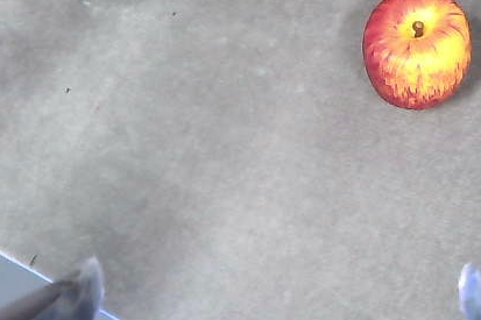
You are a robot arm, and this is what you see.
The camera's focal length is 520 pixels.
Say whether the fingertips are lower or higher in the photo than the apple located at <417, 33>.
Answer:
In the photo, the fingertips appear lower than the apple located at <417, 33>.
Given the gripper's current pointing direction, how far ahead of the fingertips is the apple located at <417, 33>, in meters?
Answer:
Around 0.231 meters to go.
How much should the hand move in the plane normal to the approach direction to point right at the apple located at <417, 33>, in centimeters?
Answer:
Move 8.5 centimeters to the right and 3.7 centimeters up.
